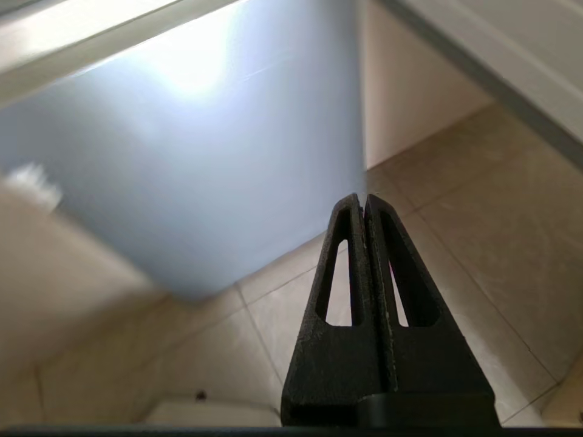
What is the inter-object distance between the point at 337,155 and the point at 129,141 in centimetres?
46.4

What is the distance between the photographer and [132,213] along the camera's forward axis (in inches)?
30.84

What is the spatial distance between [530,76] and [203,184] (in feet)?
2.027

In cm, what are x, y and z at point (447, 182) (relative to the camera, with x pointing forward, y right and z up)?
(124.3, 50.6, 11.6)

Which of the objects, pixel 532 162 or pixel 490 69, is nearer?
pixel 490 69

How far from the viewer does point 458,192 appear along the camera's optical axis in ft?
3.999

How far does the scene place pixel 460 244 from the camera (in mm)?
1141

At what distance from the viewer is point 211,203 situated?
866 millimetres

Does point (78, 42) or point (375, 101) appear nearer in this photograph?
point (78, 42)

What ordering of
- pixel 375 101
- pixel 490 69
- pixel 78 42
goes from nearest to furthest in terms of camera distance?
pixel 490 69 → pixel 78 42 → pixel 375 101

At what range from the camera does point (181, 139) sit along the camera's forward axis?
70.3cm

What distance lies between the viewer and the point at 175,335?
1.186 metres

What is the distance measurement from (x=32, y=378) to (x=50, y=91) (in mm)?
1007

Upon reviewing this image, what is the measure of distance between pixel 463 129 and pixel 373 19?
0.686 meters

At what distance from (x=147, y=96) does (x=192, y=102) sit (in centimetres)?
7.1

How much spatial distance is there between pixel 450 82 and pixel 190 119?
0.757m

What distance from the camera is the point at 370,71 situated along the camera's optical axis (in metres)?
0.897

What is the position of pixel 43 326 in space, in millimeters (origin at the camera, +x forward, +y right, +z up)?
(1070, -631, -276)

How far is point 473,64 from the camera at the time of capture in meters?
0.392

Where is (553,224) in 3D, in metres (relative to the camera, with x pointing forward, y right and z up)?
(1.110, 0.783, -0.019)

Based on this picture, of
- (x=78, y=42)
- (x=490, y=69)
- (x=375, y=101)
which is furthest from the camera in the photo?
(x=375, y=101)

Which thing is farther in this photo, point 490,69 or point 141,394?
point 141,394

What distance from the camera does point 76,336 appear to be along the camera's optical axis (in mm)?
1174
